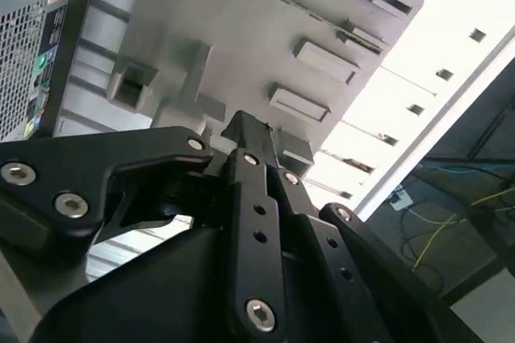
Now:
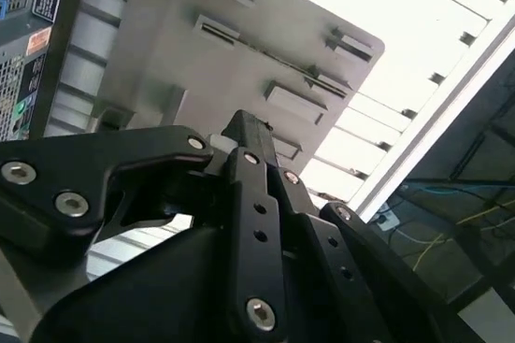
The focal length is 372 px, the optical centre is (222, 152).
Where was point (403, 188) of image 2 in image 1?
[418, 167]
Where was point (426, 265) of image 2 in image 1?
[438, 246]
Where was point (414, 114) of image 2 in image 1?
[450, 75]
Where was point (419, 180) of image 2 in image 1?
[435, 159]
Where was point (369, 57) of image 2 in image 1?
[408, 9]
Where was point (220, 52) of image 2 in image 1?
[248, 5]
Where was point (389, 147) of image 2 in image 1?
[421, 110]
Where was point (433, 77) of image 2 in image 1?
[473, 34]
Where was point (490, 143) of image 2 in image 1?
[509, 122]
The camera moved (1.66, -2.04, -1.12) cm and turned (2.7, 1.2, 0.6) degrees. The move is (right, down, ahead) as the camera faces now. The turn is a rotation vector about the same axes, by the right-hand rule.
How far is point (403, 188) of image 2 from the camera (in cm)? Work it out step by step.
In image 1: (418, 167)
Lens distortion: small
Without the rotation = (418, 167) rotated by (-2.7, -1.2, -0.6) degrees = (409, 182)
Parallax in x = 409 − 403 = 6 px, too small to triangulate
Estimated depth ≈ 130.5 cm
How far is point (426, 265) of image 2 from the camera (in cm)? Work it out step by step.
In image 1: (438, 246)
Lens distortion: small
Without the rotation = (438, 246) rotated by (-2.7, -1.2, -0.6) degrees = (431, 261)
Parallax in x = 431 − 426 = 5 px, too small to triangulate
Estimated depth ≈ 154.0 cm
